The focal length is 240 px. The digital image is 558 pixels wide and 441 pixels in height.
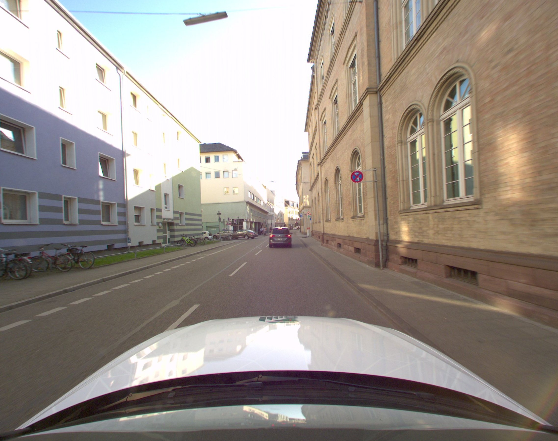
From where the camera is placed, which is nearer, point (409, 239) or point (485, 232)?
point (485, 232)

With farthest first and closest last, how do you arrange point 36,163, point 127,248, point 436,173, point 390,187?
point 127,248
point 36,163
point 390,187
point 436,173

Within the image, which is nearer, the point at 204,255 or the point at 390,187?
the point at 390,187

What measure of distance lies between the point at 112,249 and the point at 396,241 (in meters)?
15.5

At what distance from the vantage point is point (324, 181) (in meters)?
16.6

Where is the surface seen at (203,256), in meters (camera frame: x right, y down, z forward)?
(-4.54, 2.14, 14.00)

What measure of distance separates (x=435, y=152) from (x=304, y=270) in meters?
5.15

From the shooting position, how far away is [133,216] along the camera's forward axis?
16248 millimetres

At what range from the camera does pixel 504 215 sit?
12.9 ft

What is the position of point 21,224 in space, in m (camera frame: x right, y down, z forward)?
(-10.29, 0.15, 9.32)

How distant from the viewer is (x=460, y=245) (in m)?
4.88

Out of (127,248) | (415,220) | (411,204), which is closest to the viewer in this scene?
(415,220)

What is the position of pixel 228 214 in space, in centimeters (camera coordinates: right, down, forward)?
(-915, -106, 4273)

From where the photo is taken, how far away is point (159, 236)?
19397 millimetres

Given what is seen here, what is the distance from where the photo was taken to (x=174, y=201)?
22.1 meters

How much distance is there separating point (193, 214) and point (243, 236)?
9778 mm

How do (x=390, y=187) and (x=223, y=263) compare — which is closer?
(x=390, y=187)

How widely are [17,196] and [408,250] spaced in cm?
1480

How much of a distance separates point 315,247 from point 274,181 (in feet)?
73.7

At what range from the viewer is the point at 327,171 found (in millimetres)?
15401

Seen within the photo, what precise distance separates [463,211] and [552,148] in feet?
5.57

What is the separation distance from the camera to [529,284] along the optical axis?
11.5 feet

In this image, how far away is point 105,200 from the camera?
543 inches
